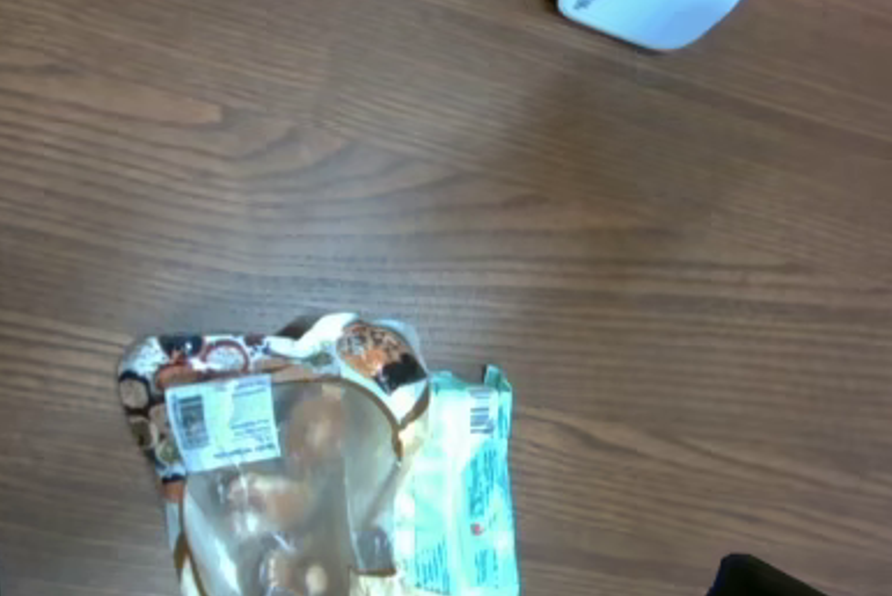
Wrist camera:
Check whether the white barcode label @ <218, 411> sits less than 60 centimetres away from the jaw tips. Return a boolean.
True
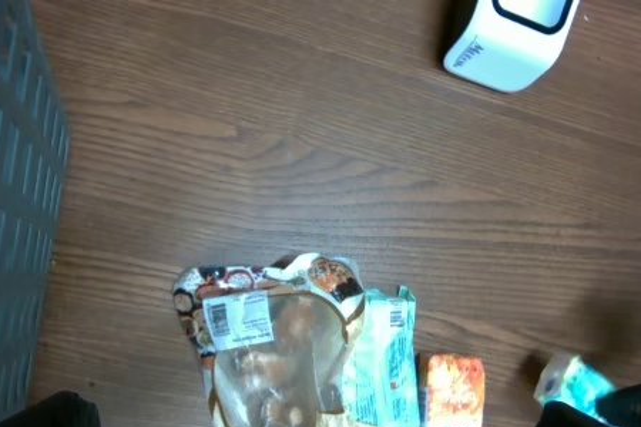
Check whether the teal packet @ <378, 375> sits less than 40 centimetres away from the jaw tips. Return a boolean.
True
